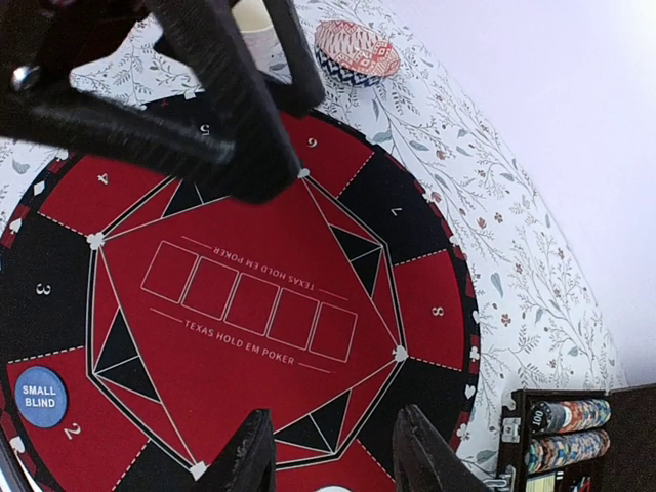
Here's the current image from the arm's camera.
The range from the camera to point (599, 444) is 11.9 inches.
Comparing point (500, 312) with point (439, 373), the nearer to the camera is point (439, 373).
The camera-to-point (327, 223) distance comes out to 13.2 inches.
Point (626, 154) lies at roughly 14.1 inches from the camera.
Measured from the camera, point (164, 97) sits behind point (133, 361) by 3.9 inches.
